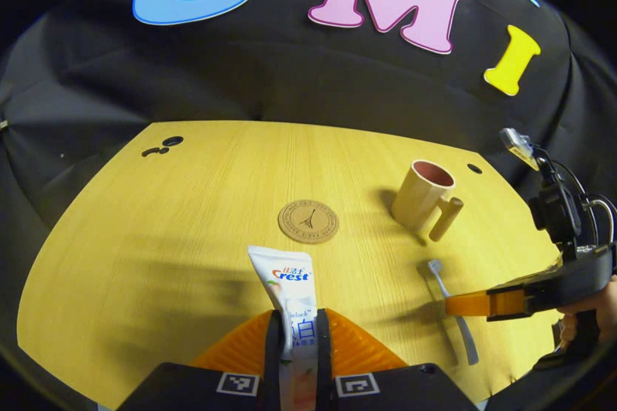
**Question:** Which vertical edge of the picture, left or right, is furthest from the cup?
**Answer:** left

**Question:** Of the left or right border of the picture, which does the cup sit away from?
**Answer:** left

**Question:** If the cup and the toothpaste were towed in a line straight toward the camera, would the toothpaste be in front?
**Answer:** yes

